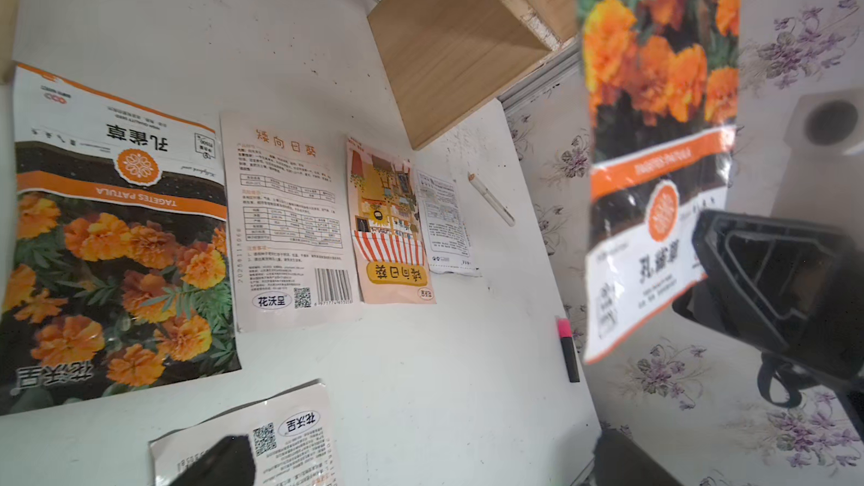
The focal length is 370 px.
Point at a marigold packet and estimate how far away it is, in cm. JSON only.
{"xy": [118, 298], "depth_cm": 20.8}
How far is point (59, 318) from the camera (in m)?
0.19
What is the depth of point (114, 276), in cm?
21.0
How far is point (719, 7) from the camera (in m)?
0.15
